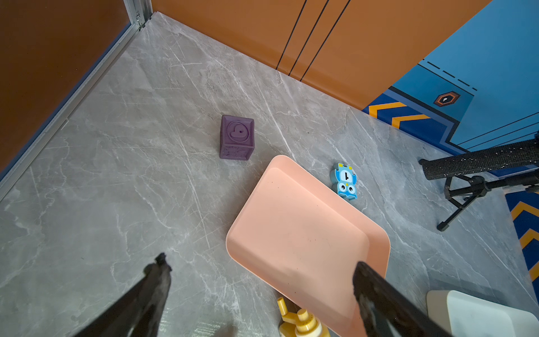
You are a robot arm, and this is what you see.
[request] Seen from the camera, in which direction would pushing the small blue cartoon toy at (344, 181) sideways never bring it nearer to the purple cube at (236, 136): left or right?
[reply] right
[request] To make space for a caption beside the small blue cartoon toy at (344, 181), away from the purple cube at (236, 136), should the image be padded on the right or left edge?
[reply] right
